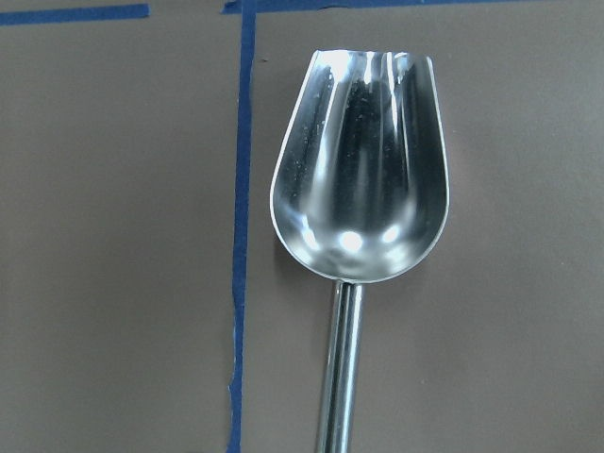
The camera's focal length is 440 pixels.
the point at (427, 332) depth (from camera) ... 27.8 cm
d_depth(the point at (87, 370), the point at (381, 248)) ... 5.1 cm
the point at (126, 416) z-depth ... 30.7 cm
the point at (469, 374) depth ... 27.5 cm
Distance (the point at (469, 374), the point at (506, 361)) ... 2.4 cm
the point at (506, 361) camera distance ... 27.2 cm
